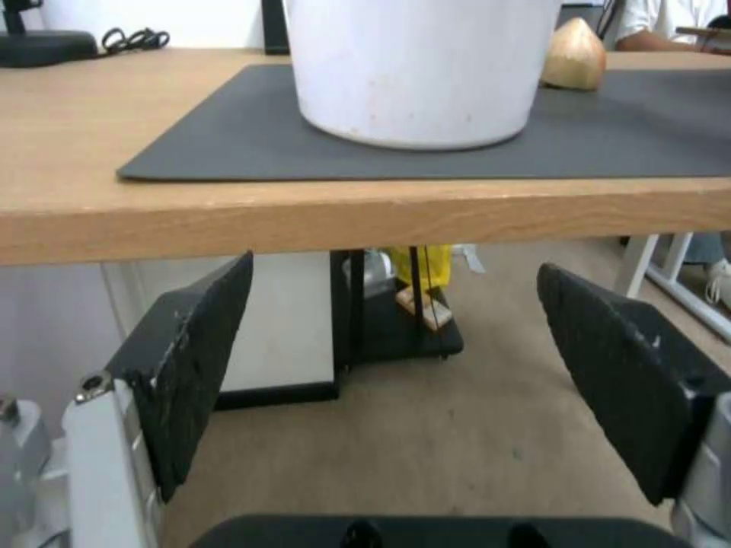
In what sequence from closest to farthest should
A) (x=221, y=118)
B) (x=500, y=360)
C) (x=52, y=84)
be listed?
(x=221, y=118), (x=52, y=84), (x=500, y=360)

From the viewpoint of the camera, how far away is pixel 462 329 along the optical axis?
139.4cm

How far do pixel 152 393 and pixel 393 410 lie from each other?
1089 mm

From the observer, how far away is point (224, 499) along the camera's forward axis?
92.4cm

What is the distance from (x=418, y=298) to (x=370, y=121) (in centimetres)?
106.6

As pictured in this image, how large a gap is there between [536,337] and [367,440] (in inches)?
28.92

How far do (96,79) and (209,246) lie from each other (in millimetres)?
401

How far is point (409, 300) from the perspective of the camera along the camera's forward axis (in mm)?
1380

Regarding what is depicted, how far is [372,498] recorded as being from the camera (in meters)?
0.934

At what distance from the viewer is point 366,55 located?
23.3 centimetres

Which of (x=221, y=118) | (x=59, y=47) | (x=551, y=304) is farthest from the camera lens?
(x=59, y=47)

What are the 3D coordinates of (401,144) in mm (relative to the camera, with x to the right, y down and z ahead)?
(26, -70, 261)

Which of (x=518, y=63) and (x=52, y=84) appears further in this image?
(x=52, y=84)

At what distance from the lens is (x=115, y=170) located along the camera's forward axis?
0.817 ft

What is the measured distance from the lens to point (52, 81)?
1.516ft

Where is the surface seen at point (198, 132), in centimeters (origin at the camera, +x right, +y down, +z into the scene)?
(-13.4, -8.8, 29.8)

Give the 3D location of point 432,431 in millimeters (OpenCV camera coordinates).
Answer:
(198, 336, 1070)

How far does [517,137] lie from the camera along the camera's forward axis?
30.1 cm

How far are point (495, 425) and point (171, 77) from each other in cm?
102.9

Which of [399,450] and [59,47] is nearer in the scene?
[59,47]

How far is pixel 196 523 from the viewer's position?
884mm

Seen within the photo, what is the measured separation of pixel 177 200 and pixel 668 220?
1.035ft
